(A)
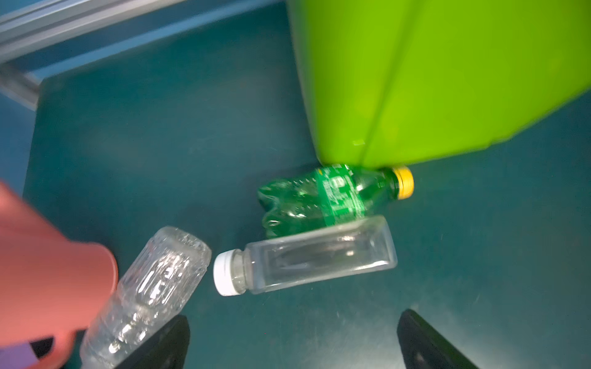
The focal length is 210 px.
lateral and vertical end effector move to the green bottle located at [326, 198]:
Right: 3.6 cm; up: 0.1 cm.
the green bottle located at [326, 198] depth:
19.6 cm.
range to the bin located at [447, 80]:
12.2 cm.
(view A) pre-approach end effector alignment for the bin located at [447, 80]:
Right: 9.4 cm; up: 9.2 cm.
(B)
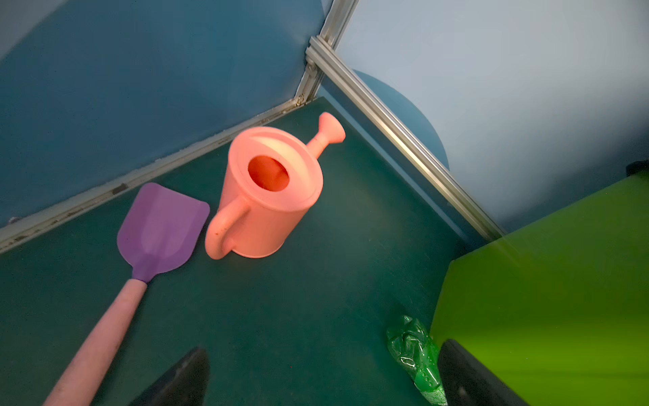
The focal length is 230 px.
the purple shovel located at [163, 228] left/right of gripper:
Left.
